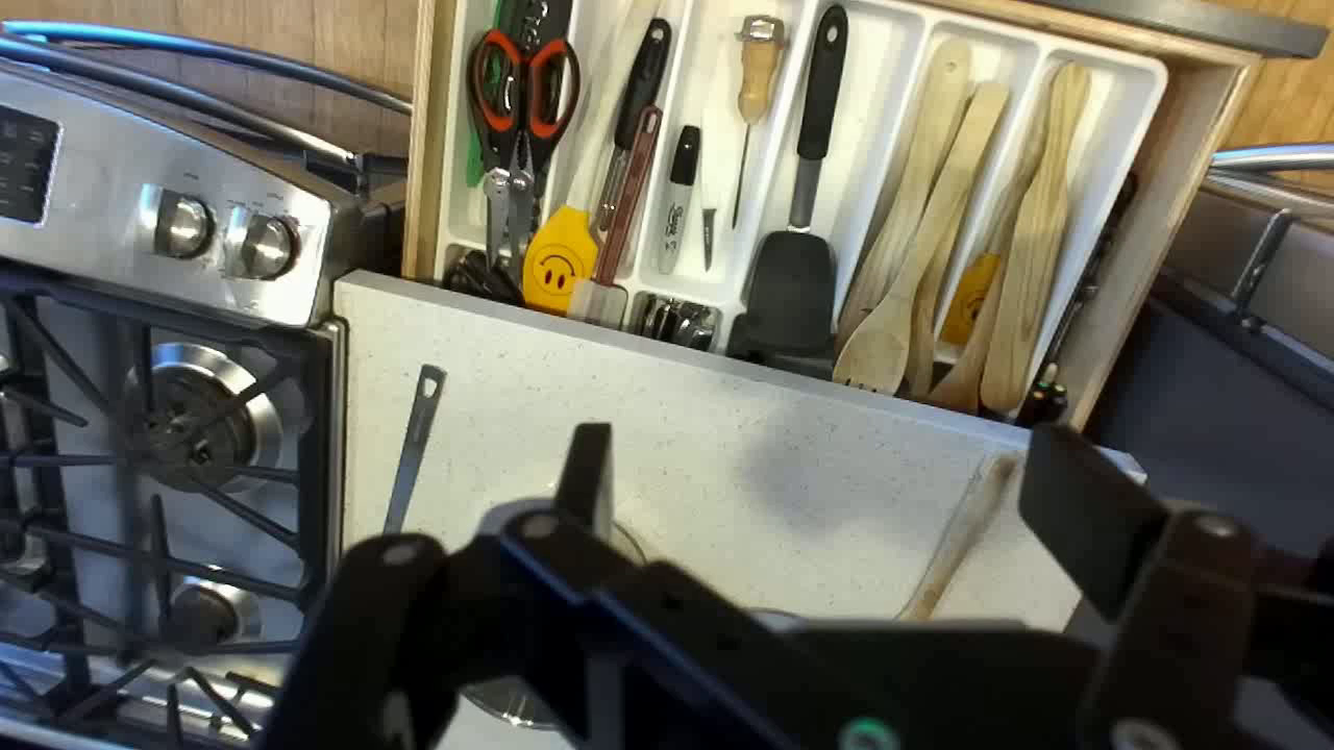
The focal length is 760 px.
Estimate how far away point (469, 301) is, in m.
0.639
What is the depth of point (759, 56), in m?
0.635
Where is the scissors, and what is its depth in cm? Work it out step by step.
Pixel: (525, 97)
Edge pixels: (497, 265), (527, 57)
Size in the image = sqrt((527 - 497)^2 + (265 - 57)^2) = 210 px
Real size ≈ 18.2 cm
Depth = focal length * real size / size in the image = 760 * 18.2 / 210 = 65.9 cm
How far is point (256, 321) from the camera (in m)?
0.613
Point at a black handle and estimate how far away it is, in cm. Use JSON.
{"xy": [831, 34], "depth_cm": 61.9}
